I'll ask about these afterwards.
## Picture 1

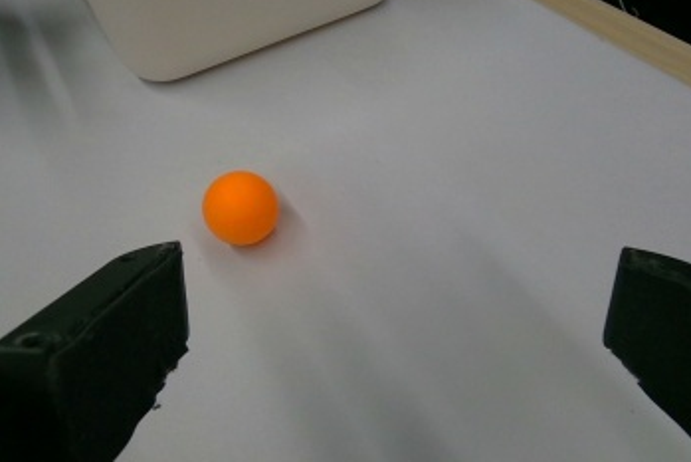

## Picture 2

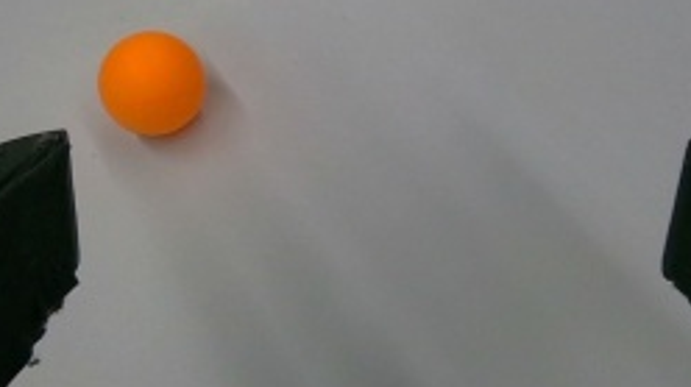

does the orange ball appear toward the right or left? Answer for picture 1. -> Left
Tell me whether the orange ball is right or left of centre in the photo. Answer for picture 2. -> Left
